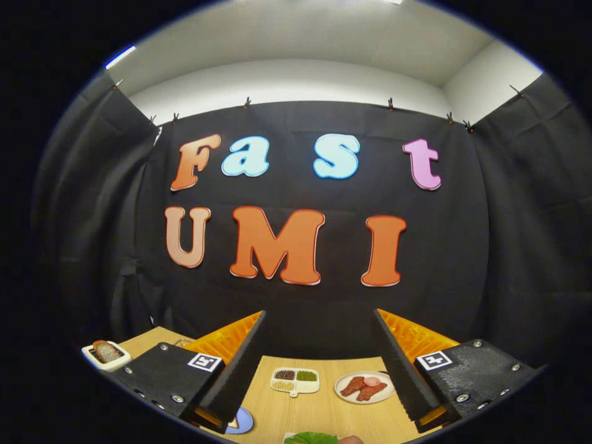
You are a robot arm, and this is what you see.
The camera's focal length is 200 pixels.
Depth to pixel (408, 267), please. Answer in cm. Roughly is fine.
Estimated at 63 centimetres.
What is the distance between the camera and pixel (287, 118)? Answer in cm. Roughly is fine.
Maybe 81 centimetres.
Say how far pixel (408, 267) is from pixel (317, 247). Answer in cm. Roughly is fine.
They're about 34 centimetres apart.
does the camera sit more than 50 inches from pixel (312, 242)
No
